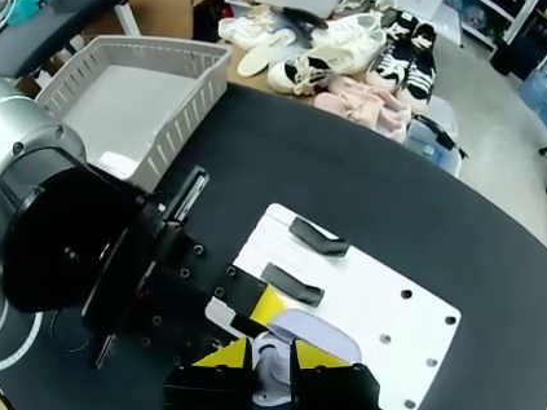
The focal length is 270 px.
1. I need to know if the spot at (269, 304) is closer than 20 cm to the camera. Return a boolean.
true
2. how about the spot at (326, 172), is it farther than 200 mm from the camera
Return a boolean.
true
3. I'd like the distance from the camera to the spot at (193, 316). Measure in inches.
approx. 5.0 in
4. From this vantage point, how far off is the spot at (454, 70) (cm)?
approx. 162.3 cm
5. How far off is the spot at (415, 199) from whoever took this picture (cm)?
approx. 35.2 cm
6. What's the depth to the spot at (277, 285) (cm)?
approx. 27.7 cm
